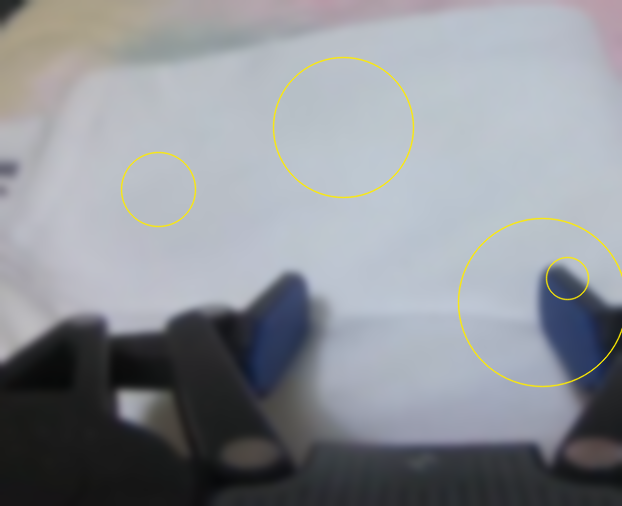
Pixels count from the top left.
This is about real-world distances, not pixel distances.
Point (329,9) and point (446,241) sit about 268 mm from each other.
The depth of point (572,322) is 105 mm.
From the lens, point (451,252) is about 155 mm away.
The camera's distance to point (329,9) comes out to 371 mm.
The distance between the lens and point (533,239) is 149 mm.
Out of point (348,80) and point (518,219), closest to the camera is point (518,219).
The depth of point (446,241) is 158 mm.
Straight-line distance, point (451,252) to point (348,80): 87 mm.
